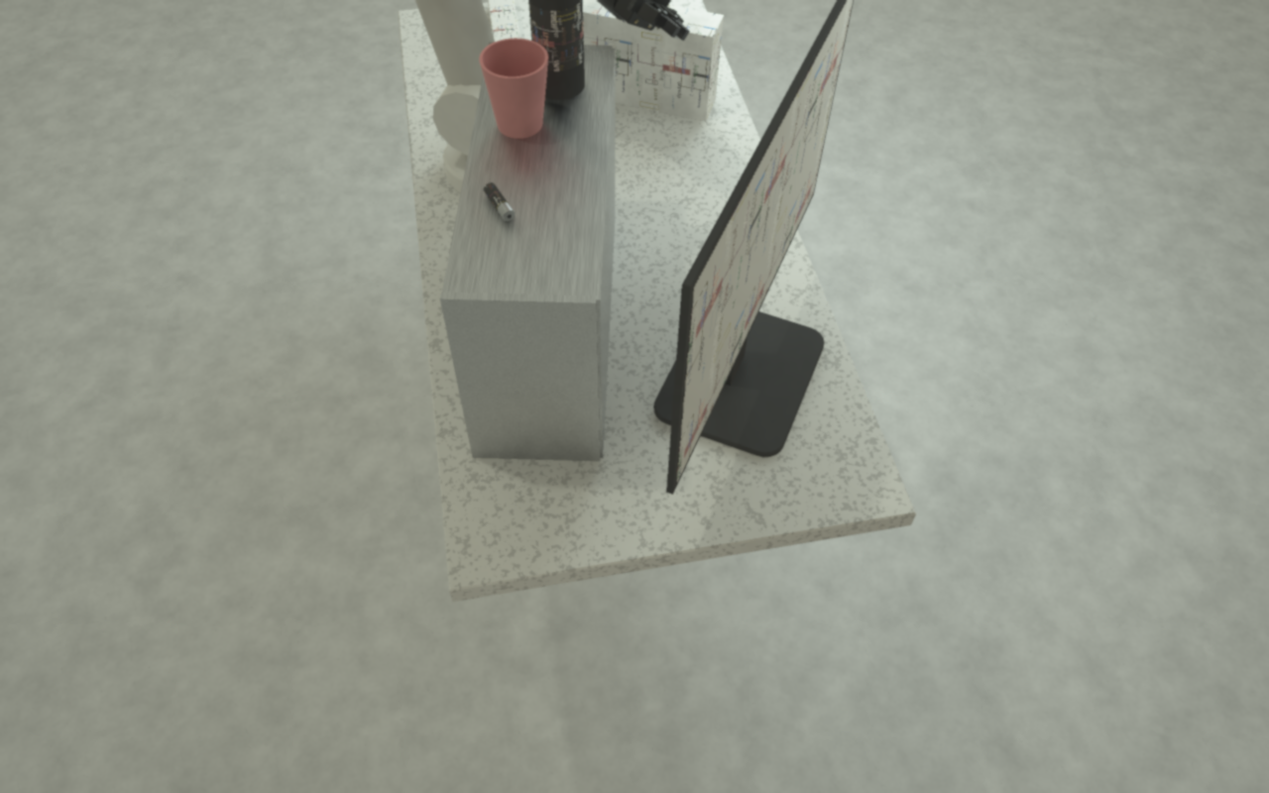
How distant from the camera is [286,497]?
189.8 cm

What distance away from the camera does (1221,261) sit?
231.6 cm

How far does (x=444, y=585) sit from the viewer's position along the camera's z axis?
179.2 cm

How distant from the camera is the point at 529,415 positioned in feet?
3.74

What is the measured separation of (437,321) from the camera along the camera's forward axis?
52.91 inches

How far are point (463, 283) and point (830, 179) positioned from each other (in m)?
1.66

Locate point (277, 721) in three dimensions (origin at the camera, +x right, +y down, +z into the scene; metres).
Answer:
(-0.584, 0.530, 1.641)

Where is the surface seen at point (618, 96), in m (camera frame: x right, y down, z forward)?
(-0.026, -0.484, 1.622)

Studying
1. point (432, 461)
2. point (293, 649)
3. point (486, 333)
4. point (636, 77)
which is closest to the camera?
point (486, 333)

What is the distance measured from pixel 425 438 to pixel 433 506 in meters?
0.16

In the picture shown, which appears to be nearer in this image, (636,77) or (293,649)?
(636,77)

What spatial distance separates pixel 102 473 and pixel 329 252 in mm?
683

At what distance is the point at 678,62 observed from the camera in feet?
5.05

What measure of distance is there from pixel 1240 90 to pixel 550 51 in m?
2.38

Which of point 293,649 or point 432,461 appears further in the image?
point 432,461

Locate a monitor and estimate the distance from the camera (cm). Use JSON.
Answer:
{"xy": [746, 281], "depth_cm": 106.0}

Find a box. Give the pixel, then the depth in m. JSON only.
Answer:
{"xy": [661, 60], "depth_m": 1.545}

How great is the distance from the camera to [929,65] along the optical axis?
2.76 meters

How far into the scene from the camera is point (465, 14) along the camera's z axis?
1.30m
